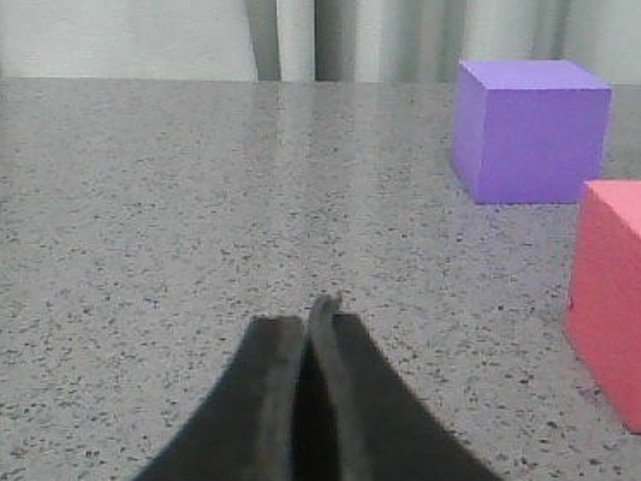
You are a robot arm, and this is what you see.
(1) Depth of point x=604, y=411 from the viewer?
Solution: about 272 millimeters
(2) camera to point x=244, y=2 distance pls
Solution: about 626 millimeters
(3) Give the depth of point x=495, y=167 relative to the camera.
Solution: about 415 millimeters
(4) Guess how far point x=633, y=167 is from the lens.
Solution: about 476 millimeters
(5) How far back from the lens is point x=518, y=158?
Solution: about 413 millimeters
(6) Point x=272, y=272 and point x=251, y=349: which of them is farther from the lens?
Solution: point x=272, y=272
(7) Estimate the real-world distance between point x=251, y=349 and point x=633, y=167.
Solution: about 414 millimeters
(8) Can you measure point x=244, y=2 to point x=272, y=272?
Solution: about 338 millimeters
